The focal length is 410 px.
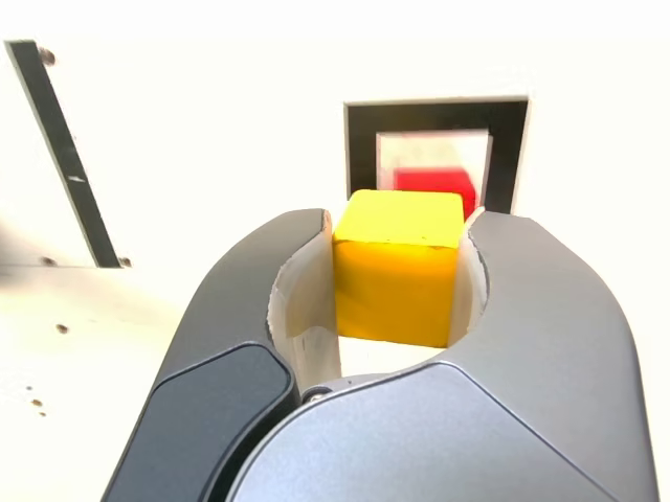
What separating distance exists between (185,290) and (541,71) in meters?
0.263

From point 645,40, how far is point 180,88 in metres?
0.237

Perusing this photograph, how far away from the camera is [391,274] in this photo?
0.111 m

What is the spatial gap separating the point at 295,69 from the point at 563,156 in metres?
0.154

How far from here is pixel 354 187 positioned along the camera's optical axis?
0.808ft

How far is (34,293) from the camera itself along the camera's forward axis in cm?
32.1

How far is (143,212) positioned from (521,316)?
0.260m

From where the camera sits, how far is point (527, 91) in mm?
209

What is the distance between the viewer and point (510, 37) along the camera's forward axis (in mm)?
198

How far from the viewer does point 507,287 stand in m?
0.077

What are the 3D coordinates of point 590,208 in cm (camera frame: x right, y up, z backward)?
(15.0, 2.5, -23.5)

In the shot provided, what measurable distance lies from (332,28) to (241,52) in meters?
0.050

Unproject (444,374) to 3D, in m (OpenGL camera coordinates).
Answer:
(0.017, -0.019, -0.061)

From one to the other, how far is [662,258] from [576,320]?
9.33 inches

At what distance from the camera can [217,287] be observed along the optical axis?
0.089m

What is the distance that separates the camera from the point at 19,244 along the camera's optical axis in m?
0.298

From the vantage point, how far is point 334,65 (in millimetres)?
214

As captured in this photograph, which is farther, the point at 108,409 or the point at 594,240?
the point at 108,409

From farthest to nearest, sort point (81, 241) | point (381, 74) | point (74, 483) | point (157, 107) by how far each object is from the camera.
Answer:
point (74, 483) > point (81, 241) > point (157, 107) > point (381, 74)

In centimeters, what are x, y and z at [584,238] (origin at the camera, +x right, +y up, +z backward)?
(15.2, 0.8, -24.4)

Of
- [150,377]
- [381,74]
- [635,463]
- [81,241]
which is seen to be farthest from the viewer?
[150,377]

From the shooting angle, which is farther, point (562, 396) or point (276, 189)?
point (276, 189)
